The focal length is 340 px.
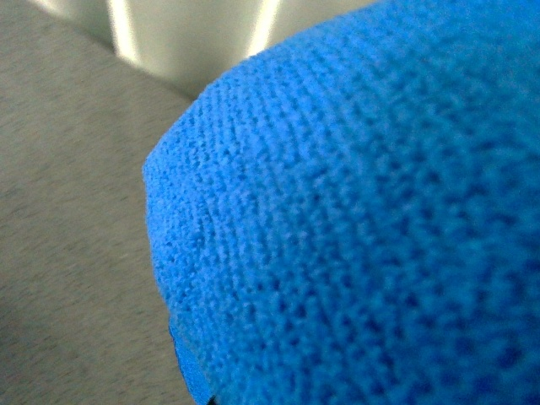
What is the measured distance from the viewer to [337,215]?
0.07 meters

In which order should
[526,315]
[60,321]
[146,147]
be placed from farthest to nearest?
[146,147]
[60,321]
[526,315]

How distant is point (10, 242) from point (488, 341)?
1.188ft

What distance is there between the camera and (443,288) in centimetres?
5.5

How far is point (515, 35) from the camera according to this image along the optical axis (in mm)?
63

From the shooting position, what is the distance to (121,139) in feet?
1.20

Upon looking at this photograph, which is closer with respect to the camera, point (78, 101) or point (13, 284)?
point (13, 284)

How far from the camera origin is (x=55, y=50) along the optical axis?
1.280ft

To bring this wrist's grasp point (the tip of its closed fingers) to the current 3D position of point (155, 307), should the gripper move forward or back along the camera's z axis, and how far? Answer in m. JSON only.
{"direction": "forward", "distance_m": 0.205}

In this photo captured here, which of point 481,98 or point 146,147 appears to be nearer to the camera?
point 481,98

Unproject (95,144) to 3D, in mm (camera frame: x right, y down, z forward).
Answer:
(-186, -66, 357)

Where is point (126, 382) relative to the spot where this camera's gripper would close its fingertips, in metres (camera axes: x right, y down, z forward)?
(-0.128, 0.124, 0.176)

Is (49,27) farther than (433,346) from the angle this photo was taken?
Yes

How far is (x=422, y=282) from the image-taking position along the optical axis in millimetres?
56

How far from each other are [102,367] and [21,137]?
0.24 metres

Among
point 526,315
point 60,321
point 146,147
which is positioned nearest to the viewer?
point 526,315

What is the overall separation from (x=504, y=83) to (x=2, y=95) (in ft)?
1.46

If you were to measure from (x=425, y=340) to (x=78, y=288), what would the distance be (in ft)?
1.03

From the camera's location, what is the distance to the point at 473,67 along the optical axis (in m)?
0.06

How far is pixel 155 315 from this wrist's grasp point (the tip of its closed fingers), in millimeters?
244

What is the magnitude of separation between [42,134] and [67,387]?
0.24 meters

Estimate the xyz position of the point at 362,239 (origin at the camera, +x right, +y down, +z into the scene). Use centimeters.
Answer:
(1.7, 0.6, 6.2)

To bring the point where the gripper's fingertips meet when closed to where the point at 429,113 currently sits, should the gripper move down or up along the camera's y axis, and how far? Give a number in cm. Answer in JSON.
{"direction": "up", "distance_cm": 4.0}

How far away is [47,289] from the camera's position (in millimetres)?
290

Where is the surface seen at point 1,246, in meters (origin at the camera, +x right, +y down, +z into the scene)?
(-0.237, 0.035, 0.294)

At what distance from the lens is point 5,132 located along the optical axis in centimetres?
33.6

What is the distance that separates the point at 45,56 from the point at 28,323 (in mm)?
297
